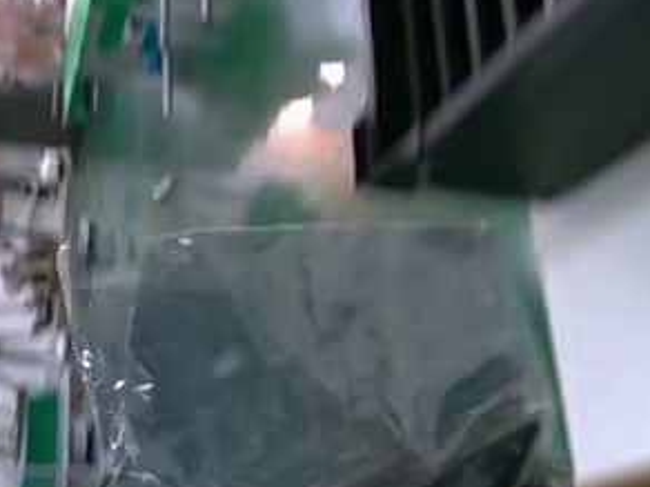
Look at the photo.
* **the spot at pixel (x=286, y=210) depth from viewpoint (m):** 3.53
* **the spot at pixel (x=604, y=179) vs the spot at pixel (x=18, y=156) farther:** spot at pixel (x=18, y=156)
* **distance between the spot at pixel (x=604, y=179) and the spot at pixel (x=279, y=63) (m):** 3.24
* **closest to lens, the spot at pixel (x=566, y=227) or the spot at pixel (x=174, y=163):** spot at pixel (x=566, y=227)
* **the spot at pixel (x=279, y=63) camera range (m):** 3.80
